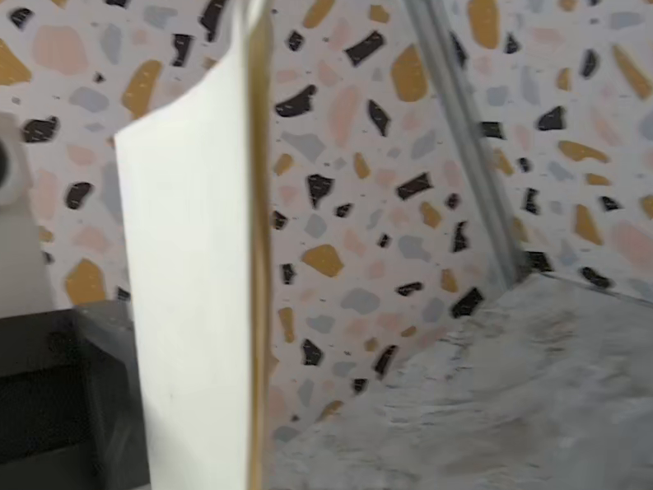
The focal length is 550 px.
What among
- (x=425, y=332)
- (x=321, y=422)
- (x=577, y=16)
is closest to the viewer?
(x=577, y=16)

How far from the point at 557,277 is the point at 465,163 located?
7.79 inches

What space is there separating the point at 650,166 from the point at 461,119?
25.6cm

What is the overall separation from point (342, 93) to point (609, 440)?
49.0 cm

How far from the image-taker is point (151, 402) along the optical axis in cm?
12.7

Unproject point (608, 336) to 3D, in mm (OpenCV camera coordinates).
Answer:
(305, 100, 653)

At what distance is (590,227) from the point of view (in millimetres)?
729

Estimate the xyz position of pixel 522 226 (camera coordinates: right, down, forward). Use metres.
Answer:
(0.271, -0.017, 0.847)

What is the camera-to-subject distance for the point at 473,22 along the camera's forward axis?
73.8cm

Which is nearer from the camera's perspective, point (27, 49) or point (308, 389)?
point (27, 49)

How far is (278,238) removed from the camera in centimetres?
77.1

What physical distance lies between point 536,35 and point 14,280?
61.5 centimetres

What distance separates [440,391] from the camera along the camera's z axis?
0.69 meters

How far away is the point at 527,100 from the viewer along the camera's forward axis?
72.2cm

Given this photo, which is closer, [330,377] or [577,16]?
[577,16]

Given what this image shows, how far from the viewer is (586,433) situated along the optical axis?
0.55 metres

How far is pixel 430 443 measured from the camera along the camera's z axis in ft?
2.02

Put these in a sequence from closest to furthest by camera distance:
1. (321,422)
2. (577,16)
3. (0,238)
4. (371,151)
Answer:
(0,238), (577,16), (321,422), (371,151)

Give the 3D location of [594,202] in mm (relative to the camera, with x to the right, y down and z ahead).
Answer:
(304, -40, 707)

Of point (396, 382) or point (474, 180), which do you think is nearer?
point (396, 382)

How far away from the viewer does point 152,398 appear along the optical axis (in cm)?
12.6

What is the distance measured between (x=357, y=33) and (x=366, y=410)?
45.8 centimetres

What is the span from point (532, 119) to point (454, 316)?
288 millimetres
